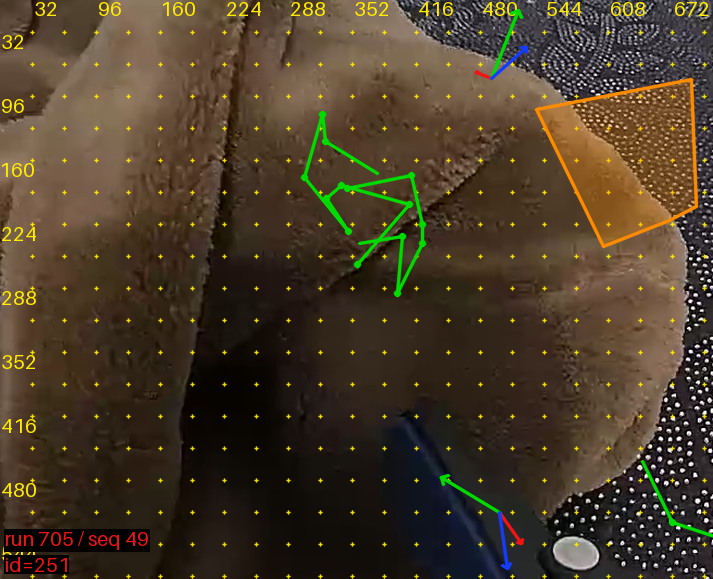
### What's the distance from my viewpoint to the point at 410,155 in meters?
The camera sees the point at 410,155 at a depth of 0.095 m.

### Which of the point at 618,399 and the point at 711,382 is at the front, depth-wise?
Checking the point at 618,399 against the point at 711,382, the one with less depth is the point at 618,399.

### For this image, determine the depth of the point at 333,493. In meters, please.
The estimated depth of the point at 333,493 from the camera is 0.107 m.

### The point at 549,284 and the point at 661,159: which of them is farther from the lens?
Comparing the point at 549,284 with the point at 661,159, the object at greater depth is the point at 661,159.

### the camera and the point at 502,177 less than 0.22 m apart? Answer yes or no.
Yes

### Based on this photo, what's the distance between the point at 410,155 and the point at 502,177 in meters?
The vector from the point at 410,155 to the point at 502,177 has a length of 0.016 m.

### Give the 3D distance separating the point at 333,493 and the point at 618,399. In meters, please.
The actual distance between the point at 333,493 and the point at 618,399 is close to 0.049 m.

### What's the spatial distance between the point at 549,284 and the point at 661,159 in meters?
The estimated distance from the point at 661,159 to the point at 549,284 is 0.109 m.

